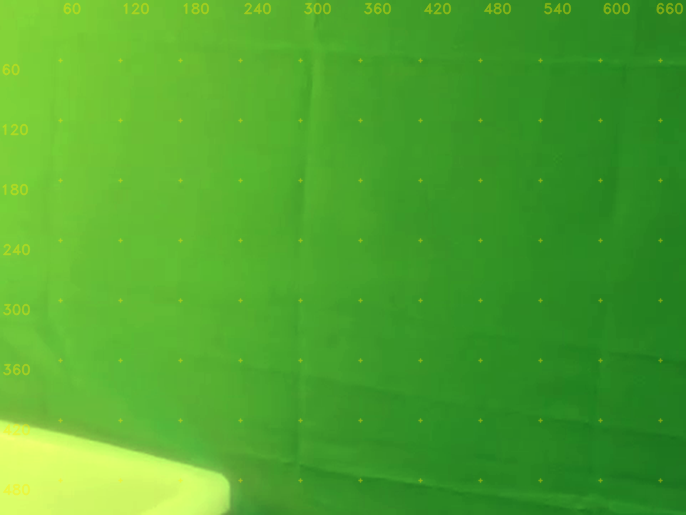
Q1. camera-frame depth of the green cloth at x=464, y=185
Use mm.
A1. 717 mm

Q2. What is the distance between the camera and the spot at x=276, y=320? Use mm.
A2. 780 mm

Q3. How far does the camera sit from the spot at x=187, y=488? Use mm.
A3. 780 mm

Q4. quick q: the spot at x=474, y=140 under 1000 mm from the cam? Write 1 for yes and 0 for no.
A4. 1

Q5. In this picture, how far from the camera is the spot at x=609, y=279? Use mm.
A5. 685 mm

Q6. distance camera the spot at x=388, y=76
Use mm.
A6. 731 mm

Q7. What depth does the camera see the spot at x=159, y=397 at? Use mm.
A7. 824 mm

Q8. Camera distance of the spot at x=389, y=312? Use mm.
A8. 745 mm

